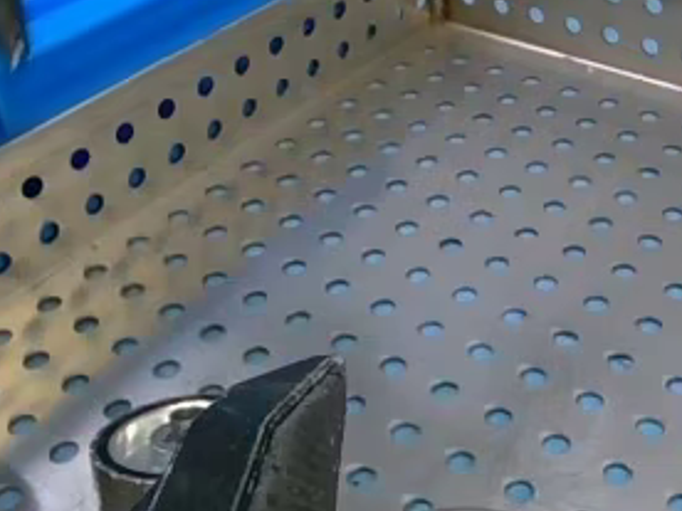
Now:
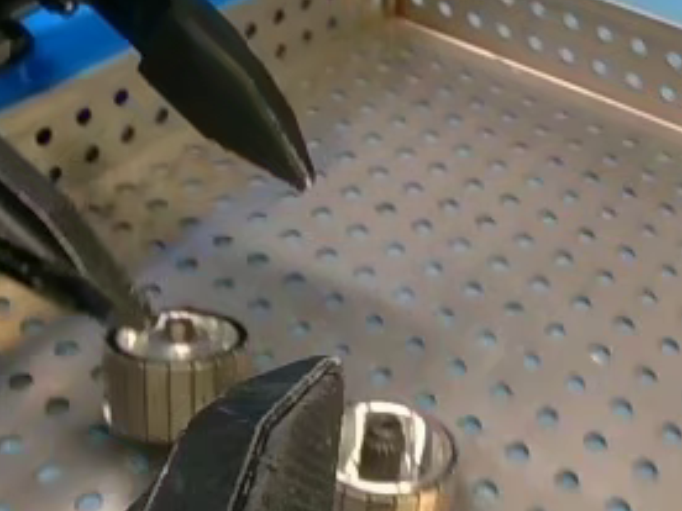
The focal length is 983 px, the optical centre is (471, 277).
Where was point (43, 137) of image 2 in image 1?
[32, 182]
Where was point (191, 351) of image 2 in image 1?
hidden
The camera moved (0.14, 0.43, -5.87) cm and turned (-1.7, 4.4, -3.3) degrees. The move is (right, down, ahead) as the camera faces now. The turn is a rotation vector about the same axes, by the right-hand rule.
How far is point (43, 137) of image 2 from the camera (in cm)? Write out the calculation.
Same point in image 1: (32, 182)
Lens distortion: small
With the camera's turn undone = (32, 182) rotated by (1.7, -4.4, 3.3) degrees = (-56, 120)
Parallax in x = -56 − 43 = -99 px
Pixels from centre = -56 − 471 = -527 px
Depth = (focal length × move right − pixels from centre × move ahead) / parallax = (983 × 0.14 − (-527) × (-5.87)) / (-99) = (137.62 − 3093.49) / (-99) = -2955.87 / (-99) = 29.9 cm
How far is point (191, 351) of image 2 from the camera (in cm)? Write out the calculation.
Same point in image 1: hidden, so can't triangulate
Depth ≈ 23.4 cm
